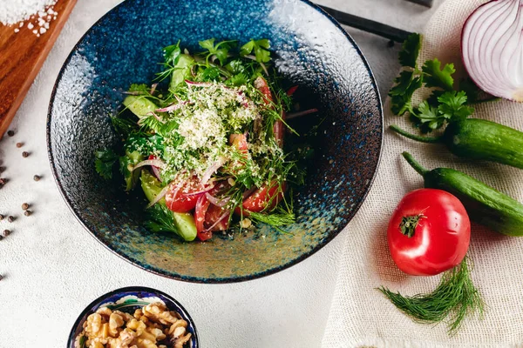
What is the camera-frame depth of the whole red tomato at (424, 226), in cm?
64.2
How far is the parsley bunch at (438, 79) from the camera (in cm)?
68.1
